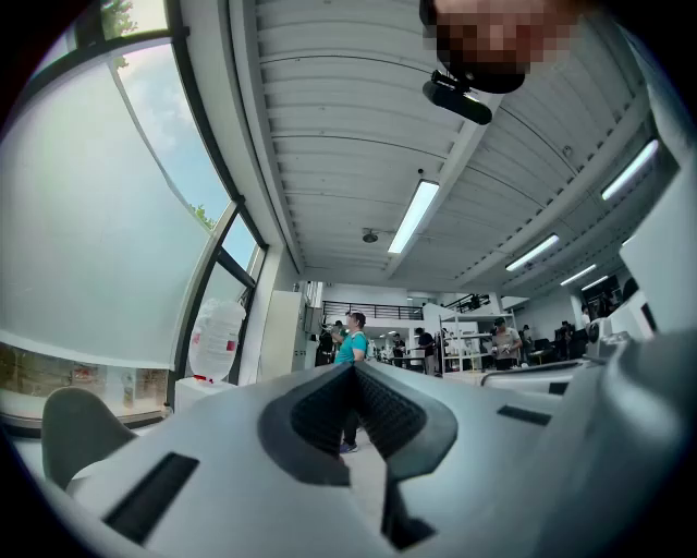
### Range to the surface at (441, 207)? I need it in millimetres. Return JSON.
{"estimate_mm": 1858}

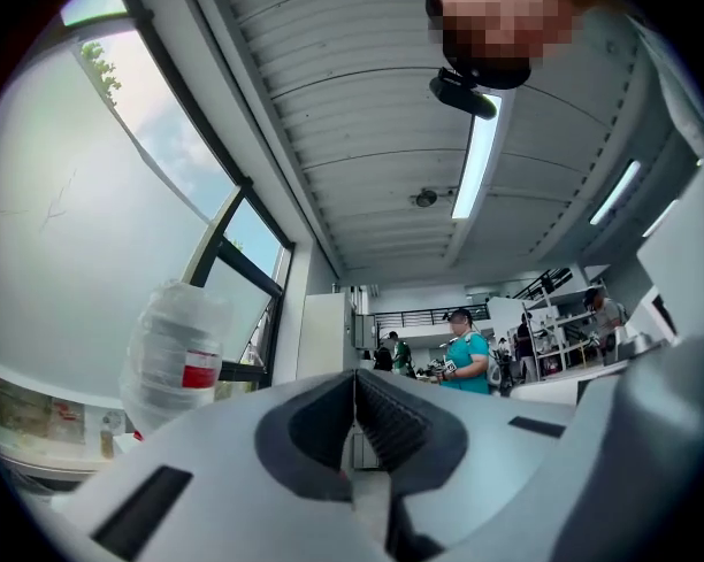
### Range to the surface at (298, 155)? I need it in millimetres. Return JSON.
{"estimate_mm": 1356}

